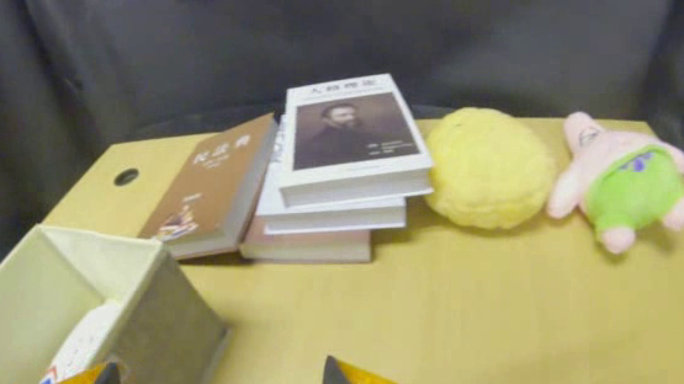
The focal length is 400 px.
Prompt: Are the camera and the storage box at 165,350 separated by more than 48 centimetres? Write 1 for yes and 0 for no.
Response: 0

Prompt: Estimate the camera's range to the wooden table at 473,325. In centimetres, please.
Response: Around 38.0 centimetres.

Prompt: Farther one, the point at 535,234 or the brown book at 215,184?
Response: That would be the brown book at 215,184.

